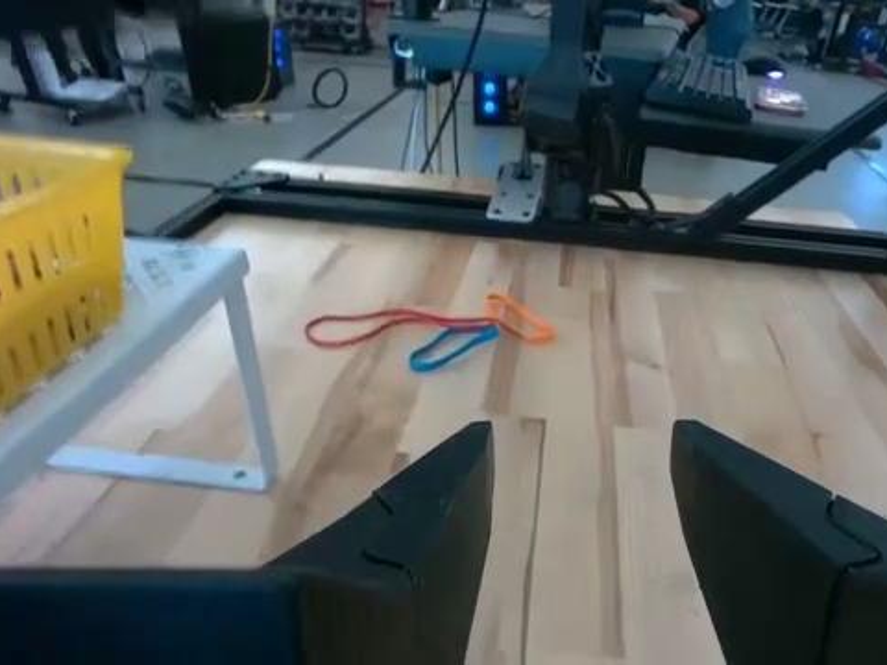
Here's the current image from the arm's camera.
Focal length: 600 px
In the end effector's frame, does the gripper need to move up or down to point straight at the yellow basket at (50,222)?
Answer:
up
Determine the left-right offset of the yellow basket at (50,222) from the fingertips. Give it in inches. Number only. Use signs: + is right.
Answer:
-5.8
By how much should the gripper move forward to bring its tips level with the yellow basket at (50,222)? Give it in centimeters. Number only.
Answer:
7.1
